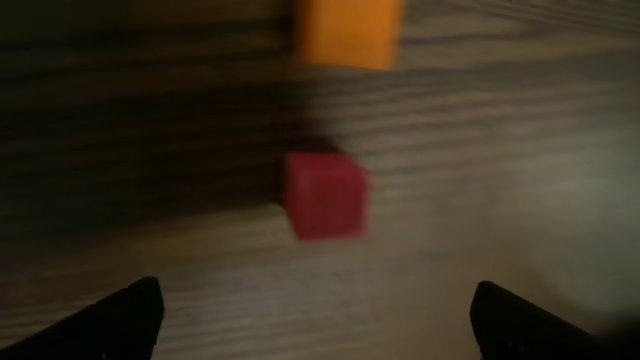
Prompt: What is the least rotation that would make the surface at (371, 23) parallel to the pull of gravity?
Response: 87 degrees

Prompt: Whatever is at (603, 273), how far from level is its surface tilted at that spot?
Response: 0 degrees

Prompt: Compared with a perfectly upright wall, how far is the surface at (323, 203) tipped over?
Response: 87 degrees

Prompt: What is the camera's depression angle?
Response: 64 degrees

